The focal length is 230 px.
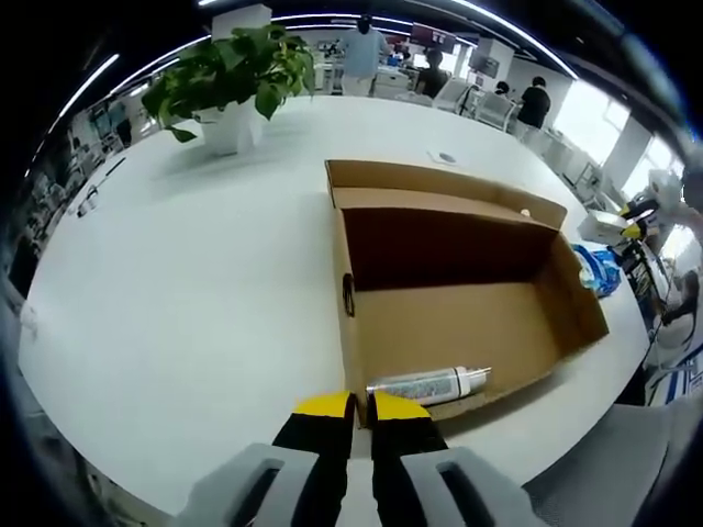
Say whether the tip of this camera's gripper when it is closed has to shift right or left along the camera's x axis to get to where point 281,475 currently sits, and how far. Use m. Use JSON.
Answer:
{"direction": "left", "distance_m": 0.020}

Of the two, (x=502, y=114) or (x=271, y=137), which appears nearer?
(x=271, y=137)

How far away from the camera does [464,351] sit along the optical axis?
0.703ft

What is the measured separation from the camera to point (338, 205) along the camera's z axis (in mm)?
174

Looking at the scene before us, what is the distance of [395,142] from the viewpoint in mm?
463

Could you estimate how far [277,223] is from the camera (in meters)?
0.281

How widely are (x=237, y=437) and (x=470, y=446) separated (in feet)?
0.706

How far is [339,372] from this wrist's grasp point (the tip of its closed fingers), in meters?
0.078

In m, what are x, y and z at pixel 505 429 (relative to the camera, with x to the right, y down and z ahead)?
(0.150, 0.151, 0.173)

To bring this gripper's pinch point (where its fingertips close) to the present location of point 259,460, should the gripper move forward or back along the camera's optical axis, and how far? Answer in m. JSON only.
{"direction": "back", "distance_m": 0.075}

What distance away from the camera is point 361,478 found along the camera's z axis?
14.6cm

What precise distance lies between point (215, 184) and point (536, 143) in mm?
3921

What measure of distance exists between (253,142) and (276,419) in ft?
1.670

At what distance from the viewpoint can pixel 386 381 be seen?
0.547 feet

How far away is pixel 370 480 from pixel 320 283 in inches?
7.86

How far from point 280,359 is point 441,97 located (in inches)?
101.30

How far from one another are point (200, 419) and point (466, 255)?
32.2 cm

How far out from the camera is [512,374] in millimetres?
203

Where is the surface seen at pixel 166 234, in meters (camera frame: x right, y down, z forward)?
(-0.302, -0.080, 0.254)

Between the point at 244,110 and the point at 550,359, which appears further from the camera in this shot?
the point at 244,110

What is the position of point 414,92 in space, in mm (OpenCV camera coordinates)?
(549, -2044, 1762)

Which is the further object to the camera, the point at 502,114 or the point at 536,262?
the point at 502,114

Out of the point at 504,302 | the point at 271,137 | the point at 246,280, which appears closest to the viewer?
the point at 246,280

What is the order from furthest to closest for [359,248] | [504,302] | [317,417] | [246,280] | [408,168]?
[408,168]
[504,302]
[246,280]
[359,248]
[317,417]

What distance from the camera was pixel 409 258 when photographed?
0.228 metres

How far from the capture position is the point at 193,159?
37.4cm

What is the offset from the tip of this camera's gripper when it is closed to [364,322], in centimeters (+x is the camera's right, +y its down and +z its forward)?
(0.4, -1.6, 9.5)
